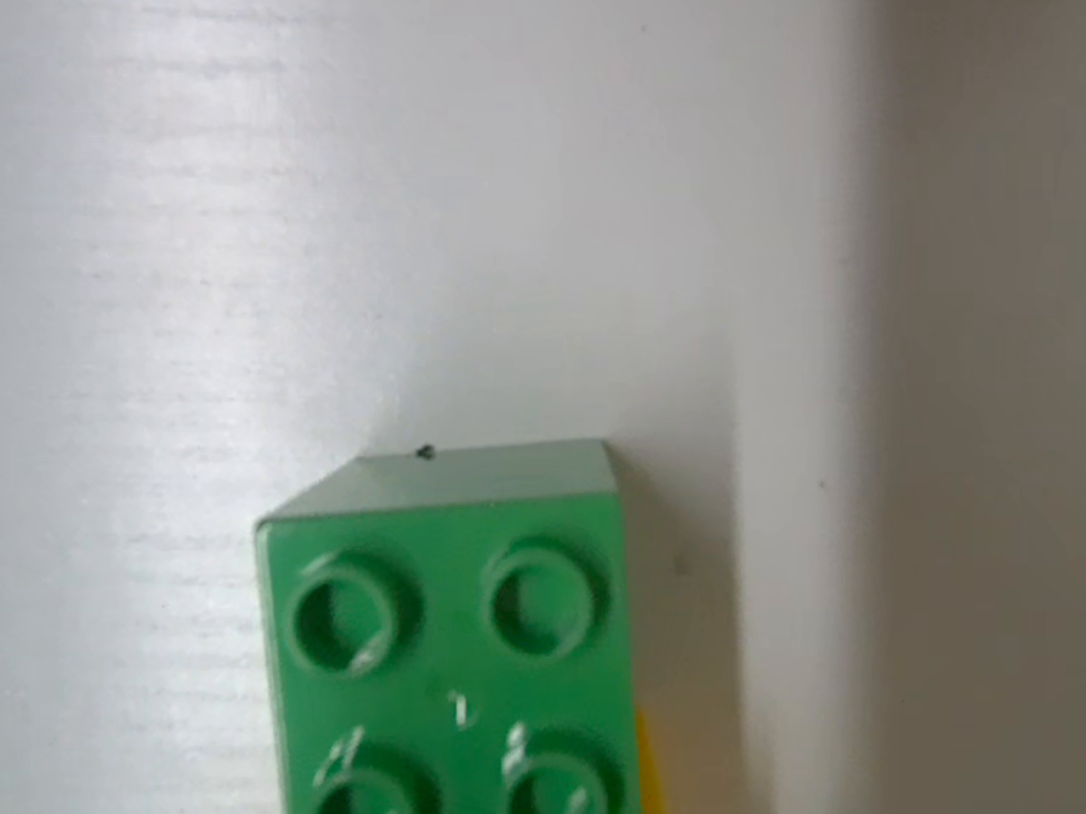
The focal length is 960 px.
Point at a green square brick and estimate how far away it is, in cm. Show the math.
Location: (445, 601)
Edge pixels: (271, 680), (630, 651)
Size in the image = √((630 - 271)² + (680 - 651)²) = 360 px
Physical size ≈ 3.0 cm
Distance = focal length × physical size / size in the image = 960 × 3.0 / 360 = 8.0 cm
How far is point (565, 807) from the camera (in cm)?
8.3
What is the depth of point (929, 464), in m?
0.117
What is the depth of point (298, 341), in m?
0.115
